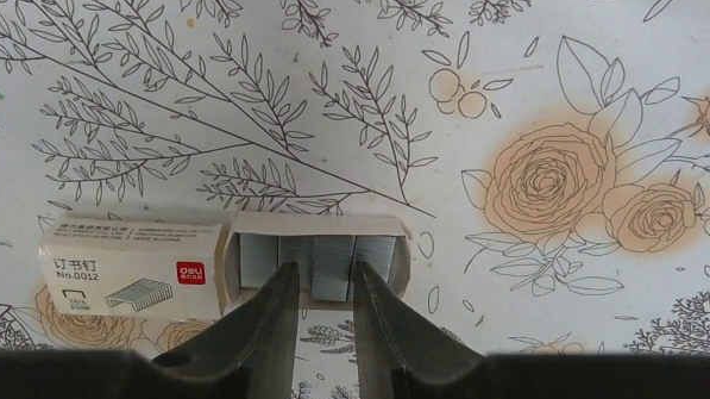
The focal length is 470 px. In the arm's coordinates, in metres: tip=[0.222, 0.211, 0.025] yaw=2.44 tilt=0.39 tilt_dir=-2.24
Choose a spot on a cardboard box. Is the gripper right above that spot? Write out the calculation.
Cardboard box: at (106, 267)
Spot straight below the gripper: (326, 262)
Error right in the image ≈ -0.067 m
Error up in the image ≈ 0.005 m
Image right, in the arm's axes = (cos(yaw), sin(yaw)) = (cos(2.44), sin(2.44)) = (-0.764, 0.645)
Image up, in the arm's axes = (-sin(yaw), cos(yaw)) = (-0.645, -0.764)
Move = error right * image right + error up * image up = -0.067 * (-0.764, 0.645) + 0.005 * (-0.645, -0.764) = (0.048, -0.047) m
Goal = tip + move = (0.222, 0.211) + (0.048, -0.047) = (0.270, 0.164) m
Distance to move = sqrt(0.048^2 + (-0.047)^2) = 0.067 m
Lined up (within 0.02 m)? 0.067 >= 0.02, so no
